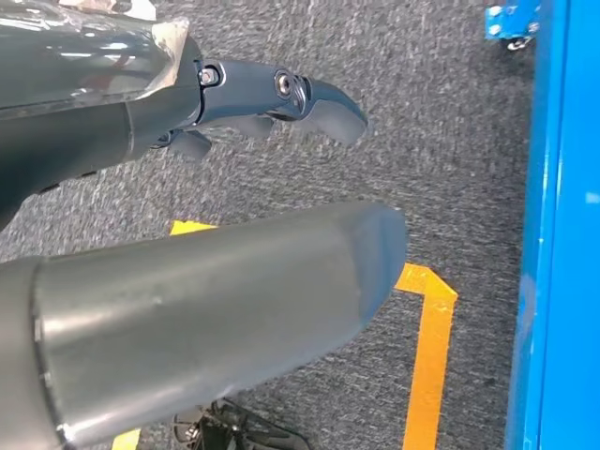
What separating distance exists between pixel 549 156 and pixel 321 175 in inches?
13.29

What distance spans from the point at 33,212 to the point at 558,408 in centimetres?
78.9

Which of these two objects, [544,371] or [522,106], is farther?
[522,106]

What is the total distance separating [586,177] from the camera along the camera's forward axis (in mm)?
376

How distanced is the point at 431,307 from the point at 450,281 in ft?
0.161

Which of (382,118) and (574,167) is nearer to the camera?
(574,167)

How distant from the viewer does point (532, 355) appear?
0.356 metres

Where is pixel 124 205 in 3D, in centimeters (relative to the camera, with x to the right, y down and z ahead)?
(-30.5, -3.3, 67.4)

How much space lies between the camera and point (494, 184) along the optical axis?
64.3 centimetres

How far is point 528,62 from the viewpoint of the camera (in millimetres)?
665

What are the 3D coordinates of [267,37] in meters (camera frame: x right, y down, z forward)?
(-0.058, -0.328, 0.703)

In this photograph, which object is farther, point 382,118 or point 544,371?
point 382,118

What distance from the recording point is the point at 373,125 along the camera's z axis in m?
0.668

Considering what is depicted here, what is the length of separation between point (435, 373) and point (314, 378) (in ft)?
0.577

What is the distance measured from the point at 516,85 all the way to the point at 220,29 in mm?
498

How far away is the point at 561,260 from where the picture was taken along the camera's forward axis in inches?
14.44

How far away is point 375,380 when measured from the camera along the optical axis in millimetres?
608

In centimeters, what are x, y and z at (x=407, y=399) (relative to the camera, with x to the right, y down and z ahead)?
(15.5, 25.5, 60.0)

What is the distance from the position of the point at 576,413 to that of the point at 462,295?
0.919 feet

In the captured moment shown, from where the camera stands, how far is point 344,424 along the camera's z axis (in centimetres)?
59.9

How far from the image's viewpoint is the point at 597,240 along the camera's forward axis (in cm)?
36.6
